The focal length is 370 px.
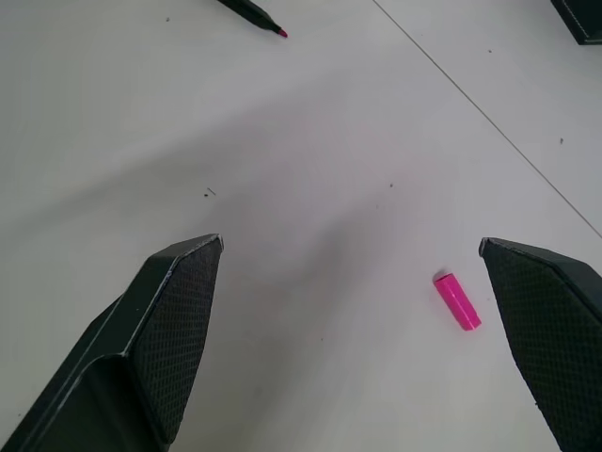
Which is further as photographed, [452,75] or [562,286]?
[452,75]

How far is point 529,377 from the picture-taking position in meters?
0.079

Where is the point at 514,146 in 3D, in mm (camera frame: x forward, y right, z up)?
(314, 185, 67)

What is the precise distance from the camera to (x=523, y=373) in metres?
0.082

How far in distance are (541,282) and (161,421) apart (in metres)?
0.077

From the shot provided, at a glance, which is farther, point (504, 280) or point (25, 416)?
point (504, 280)

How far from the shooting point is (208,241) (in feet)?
0.313

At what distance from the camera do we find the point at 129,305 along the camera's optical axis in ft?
0.208

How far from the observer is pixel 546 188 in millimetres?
307

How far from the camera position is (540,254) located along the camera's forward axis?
0.259 feet

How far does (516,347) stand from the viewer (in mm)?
85

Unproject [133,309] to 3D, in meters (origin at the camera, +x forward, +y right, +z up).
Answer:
(0.063, -0.028, -0.014)

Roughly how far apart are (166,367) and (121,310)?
0.013 m

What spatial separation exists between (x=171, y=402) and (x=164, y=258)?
0.027 meters

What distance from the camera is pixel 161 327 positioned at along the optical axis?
65 mm

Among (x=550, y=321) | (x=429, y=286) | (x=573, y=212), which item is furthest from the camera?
(x=573, y=212)

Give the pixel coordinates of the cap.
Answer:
[456, 300]

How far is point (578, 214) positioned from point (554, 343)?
11.94 inches
